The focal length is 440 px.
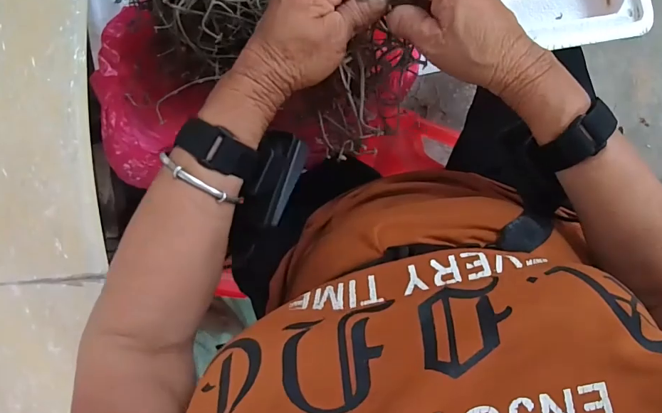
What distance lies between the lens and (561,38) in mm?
350

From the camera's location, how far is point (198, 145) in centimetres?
27.7

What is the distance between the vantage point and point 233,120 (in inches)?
10.88

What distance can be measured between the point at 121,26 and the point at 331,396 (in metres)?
0.435

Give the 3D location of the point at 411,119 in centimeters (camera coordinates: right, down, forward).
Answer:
(14.9, -16.3, 80.1)

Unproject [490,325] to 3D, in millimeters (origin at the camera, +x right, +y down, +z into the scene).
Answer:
(68, 51, 173)

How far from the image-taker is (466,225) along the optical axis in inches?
10.64

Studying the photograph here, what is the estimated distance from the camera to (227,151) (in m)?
0.282

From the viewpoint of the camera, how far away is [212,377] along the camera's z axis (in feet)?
0.662

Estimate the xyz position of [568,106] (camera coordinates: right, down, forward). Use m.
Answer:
(0.146, -0.064, 0.239)

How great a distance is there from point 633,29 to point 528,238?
0.882ft

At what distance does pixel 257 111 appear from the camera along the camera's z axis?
11.13 inches

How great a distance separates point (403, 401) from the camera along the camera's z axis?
163mm

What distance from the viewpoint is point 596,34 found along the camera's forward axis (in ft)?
1.123

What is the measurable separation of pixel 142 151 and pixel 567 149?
1.273 feet
